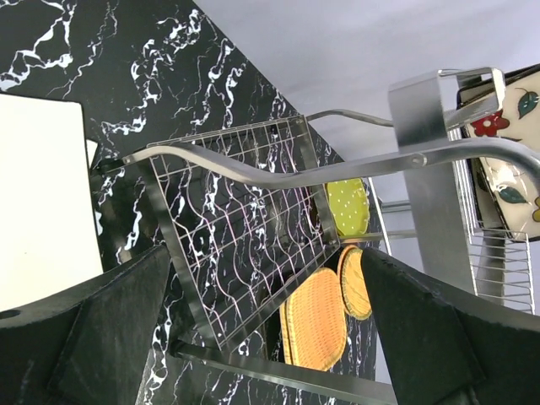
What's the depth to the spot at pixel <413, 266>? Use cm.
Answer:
Roughly 100.6 centimeters.
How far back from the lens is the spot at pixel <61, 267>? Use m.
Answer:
Roughly 0.331 meters.
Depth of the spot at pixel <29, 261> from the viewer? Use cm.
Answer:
Roughly 31.4 centimeters.
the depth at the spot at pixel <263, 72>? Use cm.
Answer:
Roughly 67.6 centimeters.
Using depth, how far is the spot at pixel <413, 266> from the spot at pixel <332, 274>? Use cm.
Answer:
Roughly 41.4 centimeters.
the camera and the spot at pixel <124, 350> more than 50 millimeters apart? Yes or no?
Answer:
Yes.
